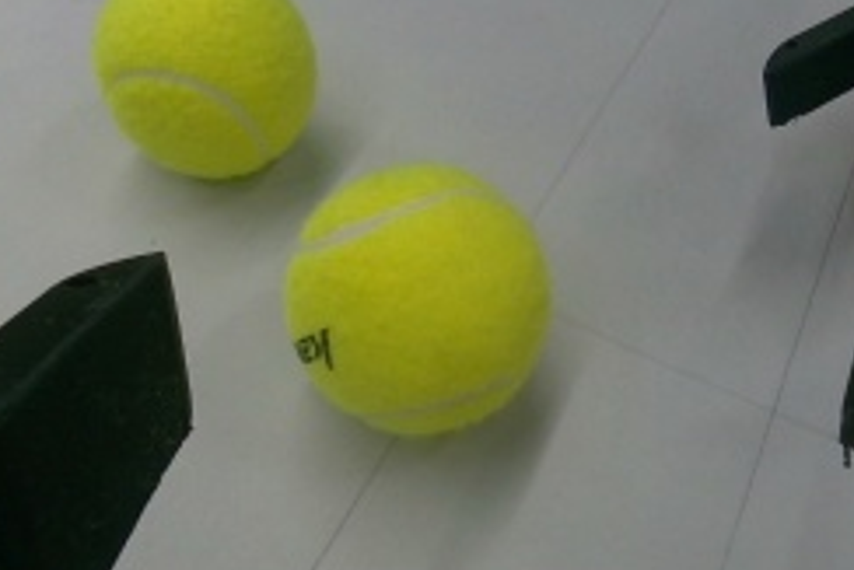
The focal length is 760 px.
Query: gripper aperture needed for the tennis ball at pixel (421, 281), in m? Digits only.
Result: 0.062
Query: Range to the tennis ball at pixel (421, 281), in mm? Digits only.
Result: 164
